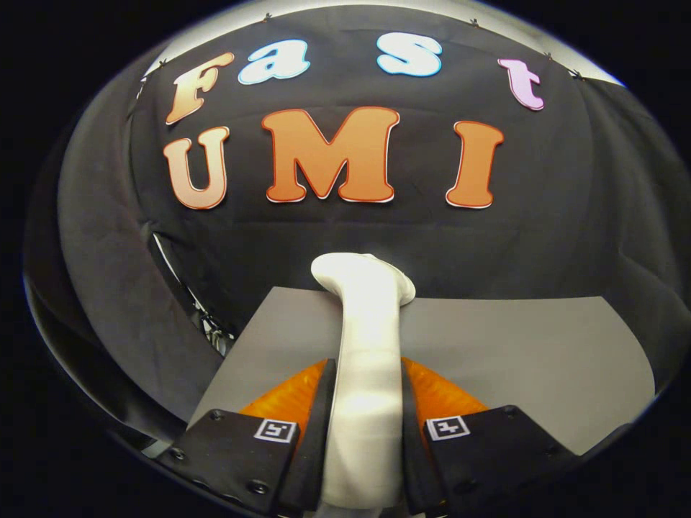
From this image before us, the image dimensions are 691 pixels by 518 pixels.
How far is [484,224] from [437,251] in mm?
188

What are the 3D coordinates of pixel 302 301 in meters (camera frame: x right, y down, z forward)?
(-0.051, 0.056, 0.268)

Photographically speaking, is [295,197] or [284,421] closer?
[284,421]

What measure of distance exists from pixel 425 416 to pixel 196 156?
2.758ft

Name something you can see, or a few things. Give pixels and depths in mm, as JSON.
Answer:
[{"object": "garment steamer", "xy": [368, 345], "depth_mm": 120}, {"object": "flat grey table", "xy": [530, 360], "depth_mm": 187}]

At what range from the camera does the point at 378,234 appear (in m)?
0.694

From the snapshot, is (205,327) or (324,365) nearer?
(324,365)

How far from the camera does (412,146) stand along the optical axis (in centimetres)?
55.1

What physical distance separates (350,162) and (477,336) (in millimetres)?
534

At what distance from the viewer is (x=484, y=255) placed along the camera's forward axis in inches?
27.84

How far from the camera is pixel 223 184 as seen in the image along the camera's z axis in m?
0.620

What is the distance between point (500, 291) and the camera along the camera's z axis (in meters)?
0.778

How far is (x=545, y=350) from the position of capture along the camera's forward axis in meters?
0.195

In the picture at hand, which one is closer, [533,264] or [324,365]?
[324,365]

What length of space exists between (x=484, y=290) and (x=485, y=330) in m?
0.650

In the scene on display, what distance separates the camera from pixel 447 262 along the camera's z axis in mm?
733

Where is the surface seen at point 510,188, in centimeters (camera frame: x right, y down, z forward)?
(50.8, -26.1, 57.5)

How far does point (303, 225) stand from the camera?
0.679 m
